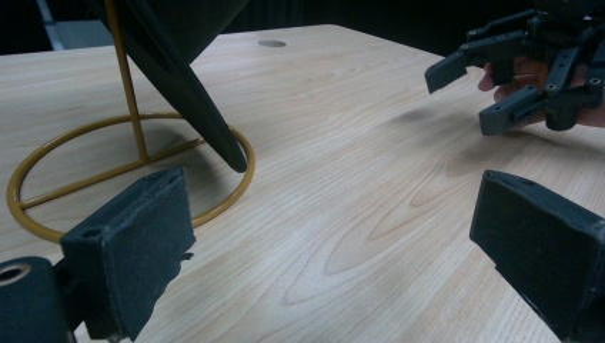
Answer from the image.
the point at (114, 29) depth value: 17 cm
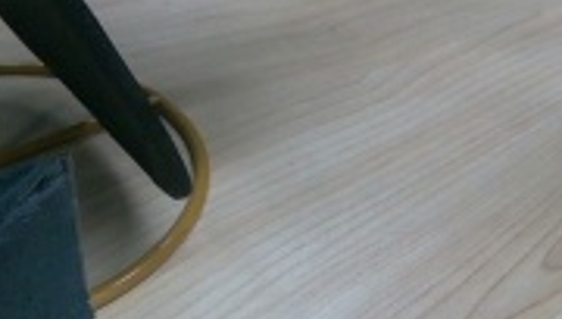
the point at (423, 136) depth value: 28 cm
